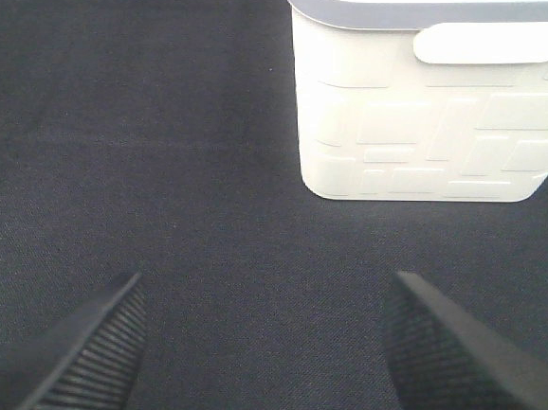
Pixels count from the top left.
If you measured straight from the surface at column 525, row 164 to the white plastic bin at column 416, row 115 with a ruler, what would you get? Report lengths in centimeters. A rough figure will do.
approximately 11 centimeters
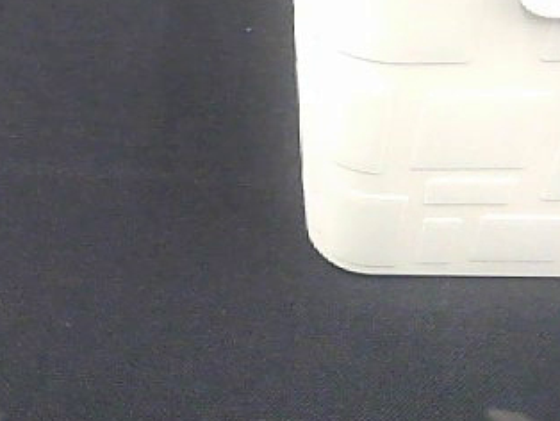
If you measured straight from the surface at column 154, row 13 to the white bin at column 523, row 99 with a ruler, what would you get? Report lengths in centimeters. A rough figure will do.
approximately 30 centimeters
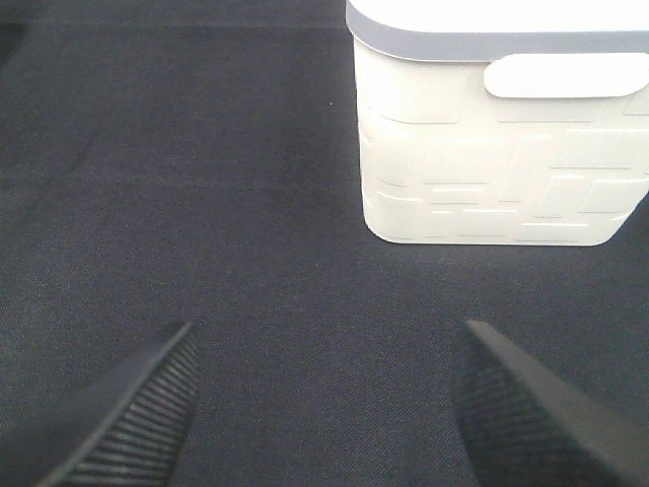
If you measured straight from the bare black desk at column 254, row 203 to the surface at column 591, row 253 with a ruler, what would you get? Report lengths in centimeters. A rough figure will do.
approximately 30 centimeters
